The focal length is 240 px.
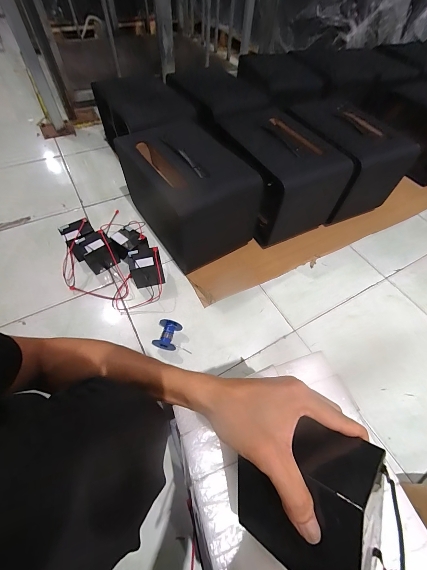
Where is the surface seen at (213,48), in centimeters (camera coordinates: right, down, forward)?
(-0.4, -179.0, 183.9)

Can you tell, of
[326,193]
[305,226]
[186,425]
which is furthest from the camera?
[305,226]

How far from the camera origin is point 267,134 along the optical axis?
0.741 metres

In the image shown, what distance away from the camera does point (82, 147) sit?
1.124 meters

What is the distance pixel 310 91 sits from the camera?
105.8 centimetres

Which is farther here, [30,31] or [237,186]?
[30,31]

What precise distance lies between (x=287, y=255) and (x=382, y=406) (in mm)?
496

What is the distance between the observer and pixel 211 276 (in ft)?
2.572

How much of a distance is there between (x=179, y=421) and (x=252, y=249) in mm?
639

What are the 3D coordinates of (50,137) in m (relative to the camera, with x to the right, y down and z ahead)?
(-0.752, -0.679, 1.124)

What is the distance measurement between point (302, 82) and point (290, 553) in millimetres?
1446

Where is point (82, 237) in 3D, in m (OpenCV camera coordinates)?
(-0.392, -0.141, 0.726)

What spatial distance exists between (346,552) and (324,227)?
0.895 meters

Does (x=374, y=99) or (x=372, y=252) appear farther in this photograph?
(x=374, y=99)

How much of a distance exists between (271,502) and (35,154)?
4.788 ft

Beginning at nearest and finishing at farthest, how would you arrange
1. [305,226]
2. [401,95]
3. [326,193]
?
1. [326,193]
2. [305,226]
3. [401,95]

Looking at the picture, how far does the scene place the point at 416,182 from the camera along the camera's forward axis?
109.8cm

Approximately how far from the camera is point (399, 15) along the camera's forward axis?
139.4 cm

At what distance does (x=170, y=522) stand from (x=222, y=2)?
9.676 ft

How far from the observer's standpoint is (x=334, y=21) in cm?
134.2

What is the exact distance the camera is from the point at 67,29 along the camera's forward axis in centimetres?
170.4

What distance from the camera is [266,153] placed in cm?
74.2

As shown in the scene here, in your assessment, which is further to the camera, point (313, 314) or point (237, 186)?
point (313, 314)
